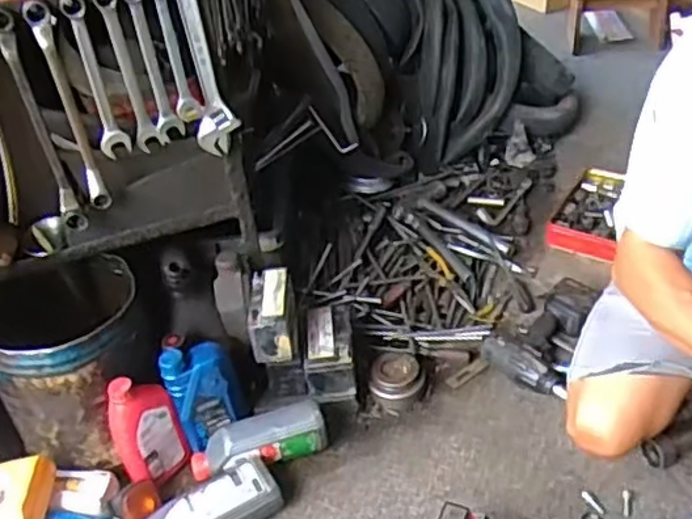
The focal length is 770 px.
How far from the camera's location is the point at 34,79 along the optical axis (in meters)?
1.065

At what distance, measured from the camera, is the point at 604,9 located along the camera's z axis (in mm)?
2361

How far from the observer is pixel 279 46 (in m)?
1.594

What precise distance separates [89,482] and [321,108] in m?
0.908

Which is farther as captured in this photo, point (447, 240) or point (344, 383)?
point (447, 240)

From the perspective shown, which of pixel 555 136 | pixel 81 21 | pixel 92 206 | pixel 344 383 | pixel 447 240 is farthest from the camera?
pixel 555 136

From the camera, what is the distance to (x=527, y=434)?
1334 mm

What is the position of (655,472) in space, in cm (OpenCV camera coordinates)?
(50.6, 34.7, 125.2)

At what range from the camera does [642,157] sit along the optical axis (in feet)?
3.137

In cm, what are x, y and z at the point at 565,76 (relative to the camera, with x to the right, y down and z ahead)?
(55.2, -46.0, 193.2)

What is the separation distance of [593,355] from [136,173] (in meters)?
0.760

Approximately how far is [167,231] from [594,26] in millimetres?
1664

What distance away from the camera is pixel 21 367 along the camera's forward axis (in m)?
1.163

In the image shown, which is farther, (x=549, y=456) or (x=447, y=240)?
(x=447, y=240)

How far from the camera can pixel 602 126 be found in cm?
206.6

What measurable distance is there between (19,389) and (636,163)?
96.1 cm

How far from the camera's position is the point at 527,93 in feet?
6.458

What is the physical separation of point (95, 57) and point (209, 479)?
27.63 inches

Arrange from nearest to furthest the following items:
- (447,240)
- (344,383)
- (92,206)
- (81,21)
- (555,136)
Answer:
(81,21) < (92,206) < (344,383) < (447,240) < (555,136)

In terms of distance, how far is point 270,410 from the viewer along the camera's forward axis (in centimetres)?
135.4

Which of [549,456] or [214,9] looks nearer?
[214,9]

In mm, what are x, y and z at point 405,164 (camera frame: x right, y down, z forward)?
(144, -229, 1853)

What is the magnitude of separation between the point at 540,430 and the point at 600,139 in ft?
3.285
